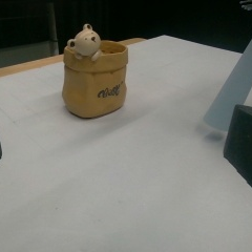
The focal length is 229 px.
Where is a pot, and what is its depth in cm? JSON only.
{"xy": [95, 86], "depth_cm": 26.1}
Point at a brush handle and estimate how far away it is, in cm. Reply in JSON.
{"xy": [247, 68], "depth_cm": 20.8}
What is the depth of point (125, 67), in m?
0.279
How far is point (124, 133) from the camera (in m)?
0.259
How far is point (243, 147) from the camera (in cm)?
8.2
